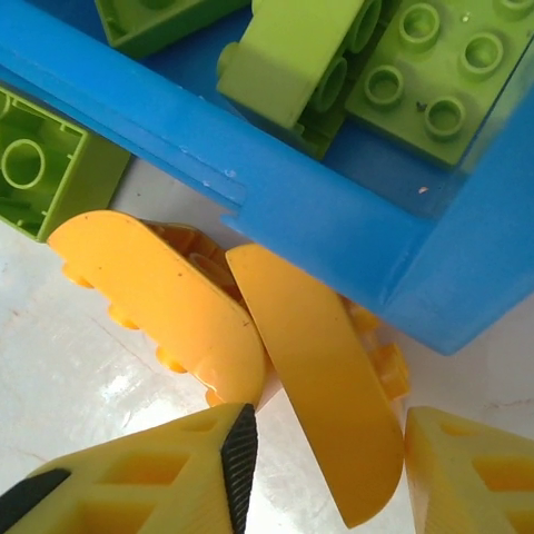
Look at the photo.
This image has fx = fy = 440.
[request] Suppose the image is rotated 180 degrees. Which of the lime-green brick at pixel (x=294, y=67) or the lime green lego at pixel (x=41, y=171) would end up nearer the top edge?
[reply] the lime green lego
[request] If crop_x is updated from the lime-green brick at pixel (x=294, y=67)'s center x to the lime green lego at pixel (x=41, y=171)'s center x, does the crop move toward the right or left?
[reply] left
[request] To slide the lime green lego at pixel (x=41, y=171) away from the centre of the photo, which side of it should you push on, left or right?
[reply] right
